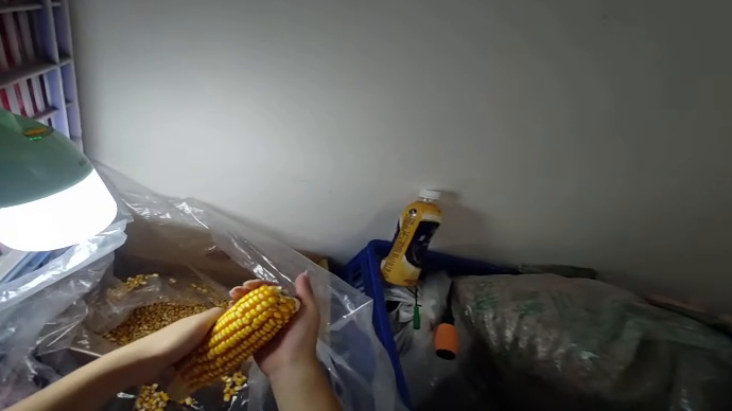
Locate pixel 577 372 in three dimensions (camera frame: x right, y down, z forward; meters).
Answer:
(0.255, 0.281, 0.499)

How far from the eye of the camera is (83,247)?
0.283 metres

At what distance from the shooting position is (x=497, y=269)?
0.787 meters

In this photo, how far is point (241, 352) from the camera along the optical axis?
0.256m

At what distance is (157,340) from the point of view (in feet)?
0.749

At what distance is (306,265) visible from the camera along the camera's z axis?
498mm

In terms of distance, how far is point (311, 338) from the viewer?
0.279 meters

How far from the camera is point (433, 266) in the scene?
75.2 centimetres

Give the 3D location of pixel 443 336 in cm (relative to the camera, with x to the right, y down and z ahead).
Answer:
(10.8, 26.1, 53.7)

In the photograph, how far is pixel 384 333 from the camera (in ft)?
1.608

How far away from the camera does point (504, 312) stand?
60.0cm

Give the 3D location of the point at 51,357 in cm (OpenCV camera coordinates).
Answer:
(-39.4, 26.1, 31.9)

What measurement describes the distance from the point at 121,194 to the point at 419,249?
0.531m

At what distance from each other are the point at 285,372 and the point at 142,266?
538 millimetres

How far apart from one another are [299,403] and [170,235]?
44.5cm
